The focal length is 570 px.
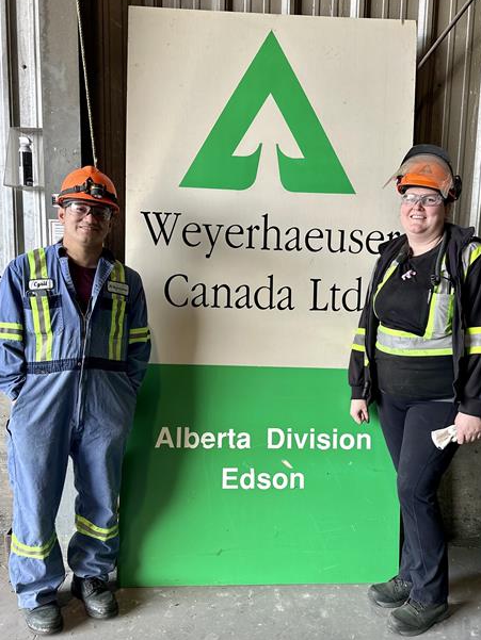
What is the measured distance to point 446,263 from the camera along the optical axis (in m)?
2.18

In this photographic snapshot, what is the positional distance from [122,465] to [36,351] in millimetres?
644

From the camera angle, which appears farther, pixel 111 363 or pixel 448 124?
pixel 448 124

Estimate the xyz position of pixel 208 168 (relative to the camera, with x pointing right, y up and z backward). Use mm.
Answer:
(-140, 674, -2586)

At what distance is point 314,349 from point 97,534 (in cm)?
125

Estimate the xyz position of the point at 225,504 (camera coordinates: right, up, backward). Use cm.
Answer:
(-7, -86, -261)

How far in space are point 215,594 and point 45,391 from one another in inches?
47.3

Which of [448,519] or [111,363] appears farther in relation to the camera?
[448,519]

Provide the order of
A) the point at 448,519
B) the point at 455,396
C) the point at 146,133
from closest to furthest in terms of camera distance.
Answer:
the point at 455,396 → the point at 146,133 → the point at 448,519

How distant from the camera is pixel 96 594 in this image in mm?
2404

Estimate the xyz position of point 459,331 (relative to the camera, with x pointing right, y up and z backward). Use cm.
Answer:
(83, -5, -212)

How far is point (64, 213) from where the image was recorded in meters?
2.30

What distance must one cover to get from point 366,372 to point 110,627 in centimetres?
150

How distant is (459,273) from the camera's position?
2.15 meters

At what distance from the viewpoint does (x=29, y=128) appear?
9.20 feet

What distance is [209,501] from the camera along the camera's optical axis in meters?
2.61

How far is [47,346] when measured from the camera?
2243 millimetres

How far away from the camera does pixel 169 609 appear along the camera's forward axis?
2.43 m

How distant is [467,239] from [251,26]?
4.43ft

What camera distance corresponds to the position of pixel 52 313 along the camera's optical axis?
225cm

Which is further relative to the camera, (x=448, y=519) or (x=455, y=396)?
(x=448, y=519)

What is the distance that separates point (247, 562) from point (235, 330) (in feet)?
3.55

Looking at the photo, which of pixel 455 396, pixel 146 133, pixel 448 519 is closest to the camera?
pixel 455 396
